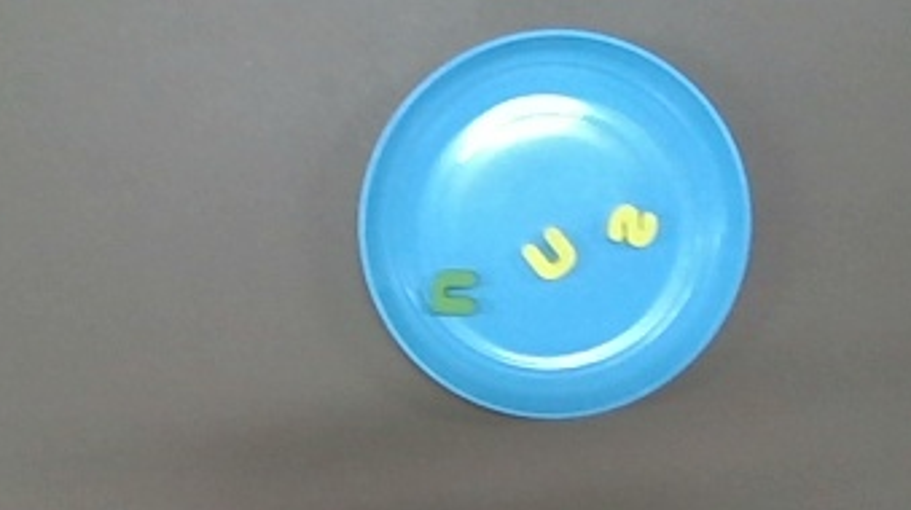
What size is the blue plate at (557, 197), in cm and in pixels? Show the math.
Actual span ≈ 19.6 cm
Opposite edges: (554, 30), (554, 417)
Span in the image = 417 - 30 = 387 px
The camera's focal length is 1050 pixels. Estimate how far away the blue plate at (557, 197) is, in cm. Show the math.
Distance = focal length * actual span / span in the image = 1050 * 19.6 / 387 = 53.2 cm
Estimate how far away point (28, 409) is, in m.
0.57
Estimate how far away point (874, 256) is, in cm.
54.6
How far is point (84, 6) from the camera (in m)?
0.54
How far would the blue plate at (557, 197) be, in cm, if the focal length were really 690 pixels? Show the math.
Distance = focal length * actual span / span in the image = 690 * 19.6 / 387 = 34.9 cm
